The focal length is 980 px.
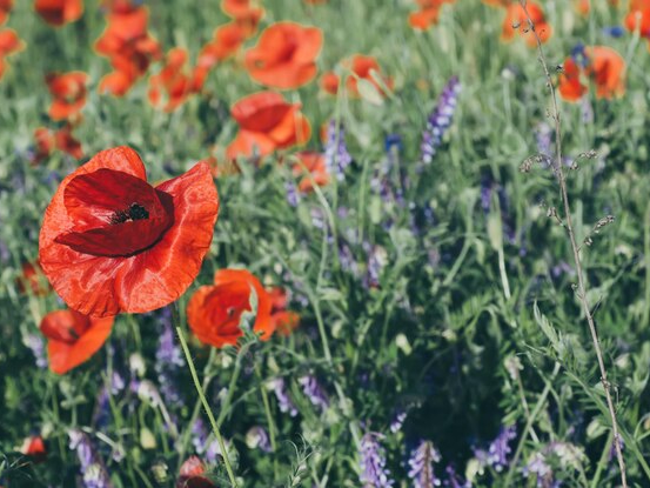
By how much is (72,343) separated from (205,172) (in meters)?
0.74

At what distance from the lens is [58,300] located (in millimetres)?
2238

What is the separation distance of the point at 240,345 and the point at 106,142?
119cm

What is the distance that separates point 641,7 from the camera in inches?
108

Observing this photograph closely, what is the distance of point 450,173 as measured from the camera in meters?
2.34

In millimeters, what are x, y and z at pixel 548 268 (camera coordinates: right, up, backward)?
(461, -51, -2027)

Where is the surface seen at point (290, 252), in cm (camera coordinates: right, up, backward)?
(-7, -2, -202)

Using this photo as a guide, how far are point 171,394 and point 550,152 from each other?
107 centimetres

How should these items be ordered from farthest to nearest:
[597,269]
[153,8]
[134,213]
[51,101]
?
[153,8]
[51,101]
[597,269]
[134,213]

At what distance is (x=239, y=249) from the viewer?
2040mm

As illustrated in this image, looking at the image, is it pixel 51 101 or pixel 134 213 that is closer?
pixel 134 213

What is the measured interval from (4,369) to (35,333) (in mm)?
103

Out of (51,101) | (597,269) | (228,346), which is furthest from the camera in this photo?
(51,101)

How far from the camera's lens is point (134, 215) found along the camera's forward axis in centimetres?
132

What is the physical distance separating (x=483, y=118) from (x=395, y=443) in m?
1.17

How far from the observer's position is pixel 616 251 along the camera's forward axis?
194cm

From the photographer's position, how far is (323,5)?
429cm

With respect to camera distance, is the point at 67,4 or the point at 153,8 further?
the point at 153,8

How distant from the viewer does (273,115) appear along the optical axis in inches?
93.4

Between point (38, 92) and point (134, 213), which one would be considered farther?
point (38, 92)

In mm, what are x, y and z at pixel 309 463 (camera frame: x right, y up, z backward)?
(-26, -376, -1679)

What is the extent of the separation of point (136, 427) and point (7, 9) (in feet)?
8.68

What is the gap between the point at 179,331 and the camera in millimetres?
1211
